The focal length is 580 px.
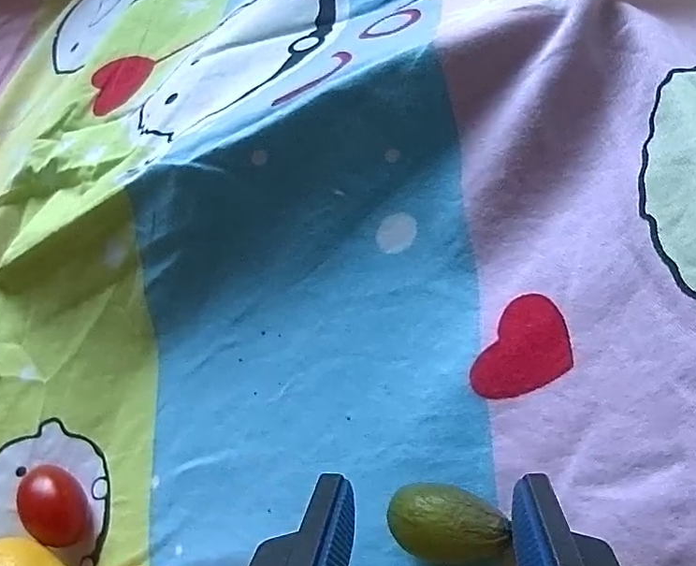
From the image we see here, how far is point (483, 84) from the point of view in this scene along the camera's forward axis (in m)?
0.151

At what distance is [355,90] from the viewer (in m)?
0.163

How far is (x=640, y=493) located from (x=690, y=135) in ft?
0.254

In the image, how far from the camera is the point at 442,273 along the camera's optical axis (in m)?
0.154

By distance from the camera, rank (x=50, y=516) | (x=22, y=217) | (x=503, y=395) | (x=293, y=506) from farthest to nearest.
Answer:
(x=22, y=217) > (x=50, y=516) > (x=293, y=506) > (x=503, y=395)

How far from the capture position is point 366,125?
165mm

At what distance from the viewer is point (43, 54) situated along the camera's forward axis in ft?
1.267

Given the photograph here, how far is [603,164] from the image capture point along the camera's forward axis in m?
0.128

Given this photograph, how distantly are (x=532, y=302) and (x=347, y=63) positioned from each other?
0.310 ft

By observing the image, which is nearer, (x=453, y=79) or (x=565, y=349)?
(x=565, y=349)

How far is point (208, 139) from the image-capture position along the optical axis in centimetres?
18.5

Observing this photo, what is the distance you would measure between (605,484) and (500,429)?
30 millimetres

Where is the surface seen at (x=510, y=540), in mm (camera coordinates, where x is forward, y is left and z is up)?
(113, -34, -56)

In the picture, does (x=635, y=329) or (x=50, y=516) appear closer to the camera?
(x=635, y=329)

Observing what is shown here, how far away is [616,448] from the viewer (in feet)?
0.340

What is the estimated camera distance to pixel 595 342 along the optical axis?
4.55 inches

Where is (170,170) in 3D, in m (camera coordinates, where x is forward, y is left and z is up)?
(0.186, 0.060, 0.038)

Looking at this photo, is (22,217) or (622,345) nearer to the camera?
(622,345)

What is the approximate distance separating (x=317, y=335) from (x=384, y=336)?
2.2 centimetres

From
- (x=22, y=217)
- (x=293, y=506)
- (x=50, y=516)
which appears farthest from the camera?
(x=22, y=217)

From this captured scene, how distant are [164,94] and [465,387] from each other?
182 mm

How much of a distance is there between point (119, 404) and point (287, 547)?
129 millimetres

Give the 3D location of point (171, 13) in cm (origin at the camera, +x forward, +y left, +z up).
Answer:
(29.8, 10.5, 15.6)
